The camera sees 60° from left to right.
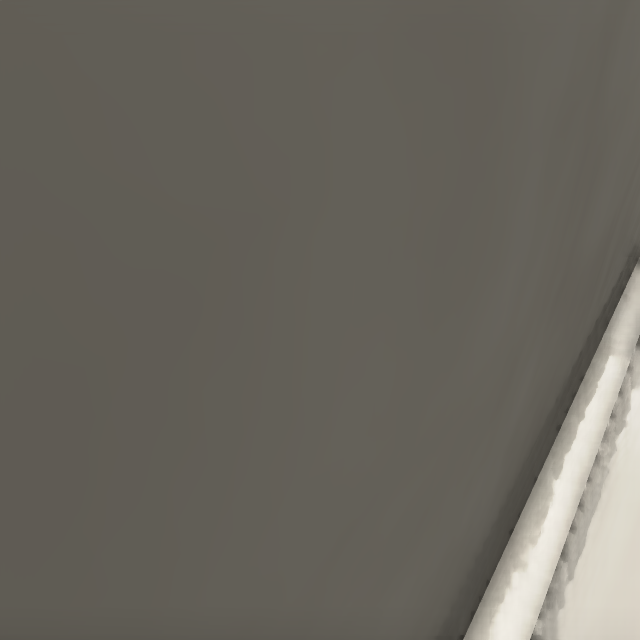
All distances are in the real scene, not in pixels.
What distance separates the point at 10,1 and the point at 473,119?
17.6 cm

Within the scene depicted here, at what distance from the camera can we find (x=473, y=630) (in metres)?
1.023

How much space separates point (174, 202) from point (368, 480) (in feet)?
0.585

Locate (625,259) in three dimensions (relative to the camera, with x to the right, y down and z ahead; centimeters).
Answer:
(81.5, -16.1, 148.0)

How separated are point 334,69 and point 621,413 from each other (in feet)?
2.692

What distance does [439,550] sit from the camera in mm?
466

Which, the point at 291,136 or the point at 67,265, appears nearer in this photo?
the point at 67,265

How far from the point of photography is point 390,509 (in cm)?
29.2

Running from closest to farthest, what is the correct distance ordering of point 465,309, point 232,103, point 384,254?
point 232,103
point 384,254
point 465,309

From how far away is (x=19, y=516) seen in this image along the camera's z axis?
0.306 ft

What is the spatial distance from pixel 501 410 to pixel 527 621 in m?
0.754

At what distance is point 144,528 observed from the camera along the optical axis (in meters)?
0.122

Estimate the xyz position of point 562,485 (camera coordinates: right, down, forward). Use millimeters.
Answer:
(576, 393, 1319)

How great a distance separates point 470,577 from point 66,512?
30.27 inches

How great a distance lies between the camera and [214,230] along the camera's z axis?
110mm

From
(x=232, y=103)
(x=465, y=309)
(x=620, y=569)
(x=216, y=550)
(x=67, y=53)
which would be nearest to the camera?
(x=67, y=53)

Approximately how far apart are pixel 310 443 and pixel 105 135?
0.122 meters

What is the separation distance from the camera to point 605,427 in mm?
1492

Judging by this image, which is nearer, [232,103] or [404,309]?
[232,103]

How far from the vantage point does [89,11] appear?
0.076 meters

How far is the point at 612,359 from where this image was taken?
5.770ft

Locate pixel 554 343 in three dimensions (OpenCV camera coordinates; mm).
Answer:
(293, 29, 693)

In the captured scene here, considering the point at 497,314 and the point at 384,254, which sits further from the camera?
the point at 497,314
